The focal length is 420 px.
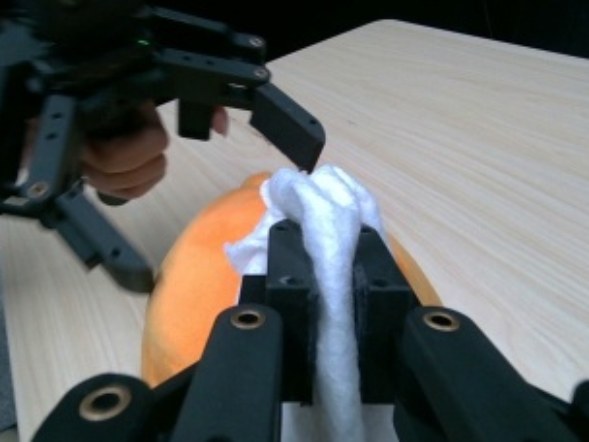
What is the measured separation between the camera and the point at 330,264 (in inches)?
3.46

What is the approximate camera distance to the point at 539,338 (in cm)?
22.7

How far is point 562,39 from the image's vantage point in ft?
4.553

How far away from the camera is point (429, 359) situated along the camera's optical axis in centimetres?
6.1

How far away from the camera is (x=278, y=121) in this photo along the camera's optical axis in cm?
19.4

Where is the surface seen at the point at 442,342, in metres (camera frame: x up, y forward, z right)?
(-0.018, 0.064, 0.022)

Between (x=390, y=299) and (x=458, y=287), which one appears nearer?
(x=390, y=299)

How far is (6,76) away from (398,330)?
0.584 feet

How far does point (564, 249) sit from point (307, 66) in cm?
39.9

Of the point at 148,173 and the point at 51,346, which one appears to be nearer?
the point at 148,173

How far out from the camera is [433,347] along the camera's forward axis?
0.206ft

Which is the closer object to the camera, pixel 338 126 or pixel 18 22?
pixel 18 22

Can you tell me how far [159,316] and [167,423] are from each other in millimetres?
56

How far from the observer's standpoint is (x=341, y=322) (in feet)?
0.271

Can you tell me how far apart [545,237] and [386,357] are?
0.248 meters

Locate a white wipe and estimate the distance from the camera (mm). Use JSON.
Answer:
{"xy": [330, 251], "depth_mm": 89}

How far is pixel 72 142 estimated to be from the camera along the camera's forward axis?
0.161 m

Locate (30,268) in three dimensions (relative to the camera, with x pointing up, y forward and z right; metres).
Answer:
(-0.038, 0.328, -0.212)
